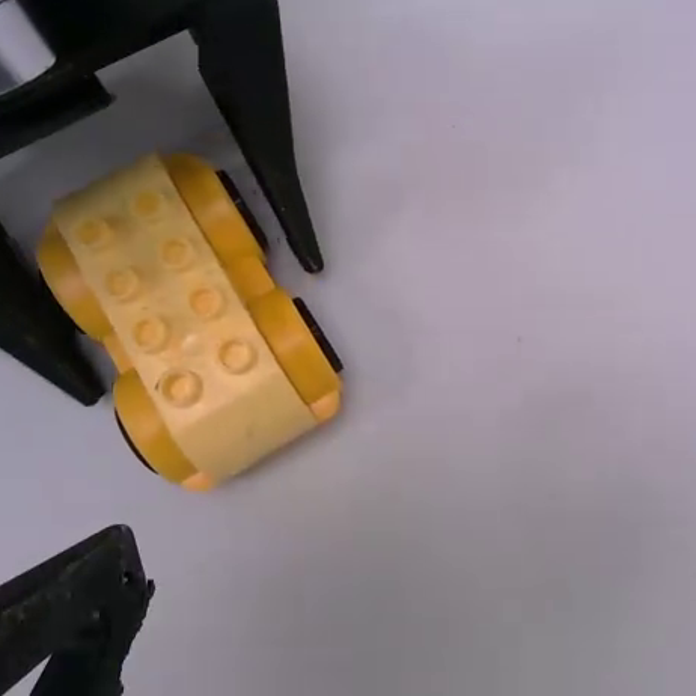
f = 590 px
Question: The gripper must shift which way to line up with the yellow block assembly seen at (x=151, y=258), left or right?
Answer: left

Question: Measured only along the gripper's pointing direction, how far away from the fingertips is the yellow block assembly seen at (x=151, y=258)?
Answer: 7.7 cm

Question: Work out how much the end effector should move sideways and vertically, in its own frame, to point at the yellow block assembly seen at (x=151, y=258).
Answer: left 7.3 cm / up 2.5 cm

